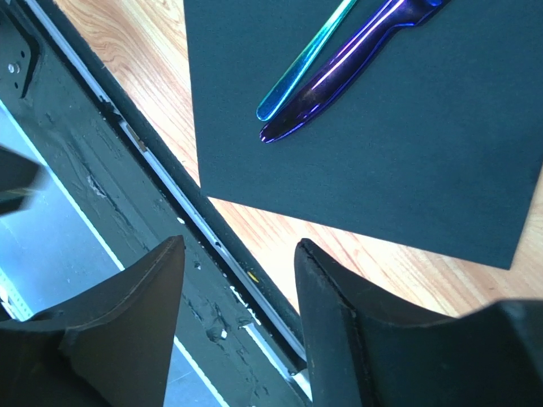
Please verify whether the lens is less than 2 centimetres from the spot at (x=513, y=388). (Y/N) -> N
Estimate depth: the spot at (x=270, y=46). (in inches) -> The depth is 8.2 inches.
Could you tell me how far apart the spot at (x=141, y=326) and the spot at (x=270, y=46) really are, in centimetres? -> Best guess: 17.7 centimetres.
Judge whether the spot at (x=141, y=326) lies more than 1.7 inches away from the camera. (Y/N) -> Y
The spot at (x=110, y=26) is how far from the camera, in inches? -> About 10.5 inches from the camera.
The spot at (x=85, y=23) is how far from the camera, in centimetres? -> I'd estimate 27.7 centimetres.
